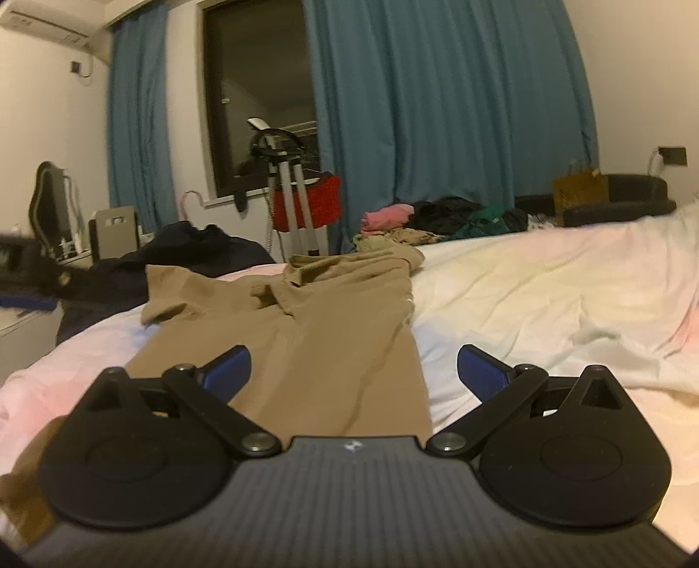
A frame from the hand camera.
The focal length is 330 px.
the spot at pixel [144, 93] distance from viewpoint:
5 feet
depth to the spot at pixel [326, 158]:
5 feet
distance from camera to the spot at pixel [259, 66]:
5 feet
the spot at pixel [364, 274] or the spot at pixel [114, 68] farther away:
The spot at pixel [114, 68]
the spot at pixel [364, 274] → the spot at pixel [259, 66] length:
6 feet
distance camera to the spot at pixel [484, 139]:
5 feet
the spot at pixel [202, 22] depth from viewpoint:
5 feet
